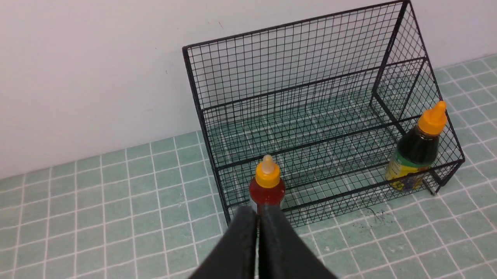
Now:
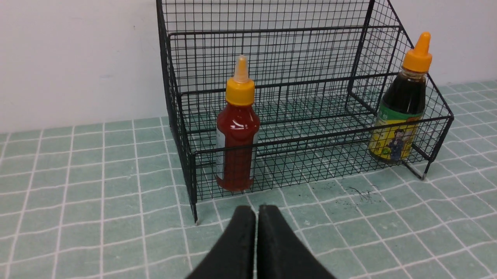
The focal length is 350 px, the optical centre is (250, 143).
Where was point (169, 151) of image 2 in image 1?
[208, 173]
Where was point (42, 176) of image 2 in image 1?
[111, 208]
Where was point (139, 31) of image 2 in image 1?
[170, 74]
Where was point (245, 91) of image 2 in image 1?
[271, 180]
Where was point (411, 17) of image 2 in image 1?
[443, 12]
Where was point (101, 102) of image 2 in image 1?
[145, 129]
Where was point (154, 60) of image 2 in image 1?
[186, 92]
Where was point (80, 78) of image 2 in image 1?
[124, 115]
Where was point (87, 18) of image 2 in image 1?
[123, 73]
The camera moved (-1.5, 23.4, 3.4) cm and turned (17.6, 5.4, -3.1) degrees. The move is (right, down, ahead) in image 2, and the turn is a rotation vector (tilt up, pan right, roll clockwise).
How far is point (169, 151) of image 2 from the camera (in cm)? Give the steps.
Match in image 1: (208, 173)
Lens distortion: small
Corrected for the turn = (208, 173) rotated by (-17.6, -5.4, 3.1) degrees = (164, 286)
Parallax in y = 286 − 151 = 135 px
Pixels from centre = 286 − 143 = 143 px
Depth = (focal length × move down − pixels from centre × move ahead) ÷ parallax = (350 × 23.4 − 143 × 3.4) ÷ 135 = (8190 − 486.2) ÷ 135 = 7703.8 ÷ 135 = 57.1 cm
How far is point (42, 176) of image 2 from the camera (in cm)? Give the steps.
Match in image 1: (111, 208)
Lens distortion: small
Corrected for the turn = (111, 208) rotated by (-17.6, -5.4, 3.1) degrees = (45, 326)
Parallax in y = 326 − 176 = 150 px
Pixels from centre = 326 − 143 = 183 px
Depth = (focal length × move down − pixels from centre × move ahead) ÷ parallax = (350 × 23.4 − 183 × 3.4) ÷ 150 = (8190 − 622.2) ÷ 150 = 7567.8 ÷ 150 = 50.5 cm
